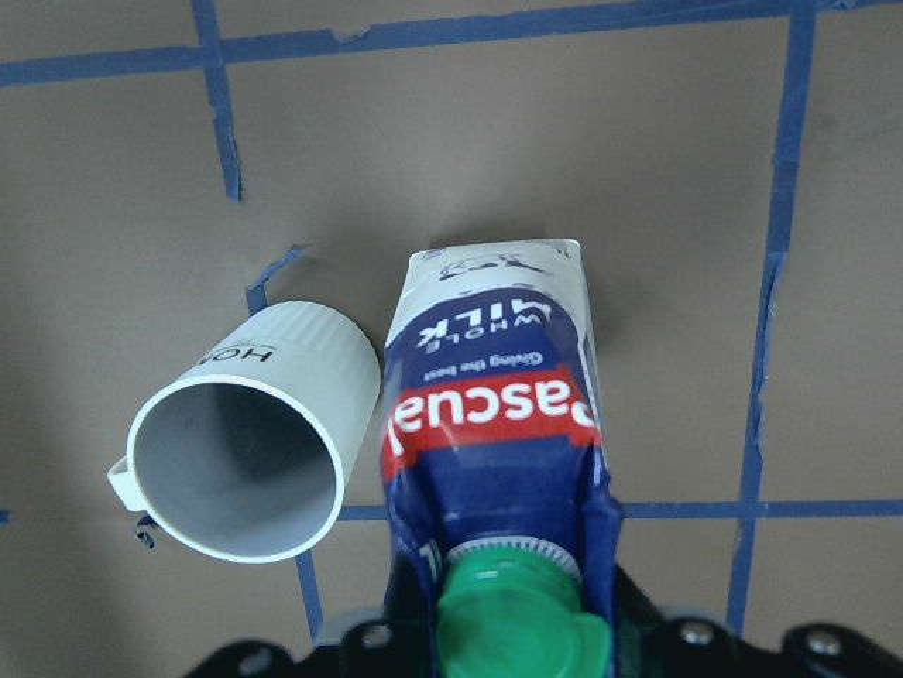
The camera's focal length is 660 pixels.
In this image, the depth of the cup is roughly 312 millimeters.
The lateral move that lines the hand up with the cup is 114 millimeters left.
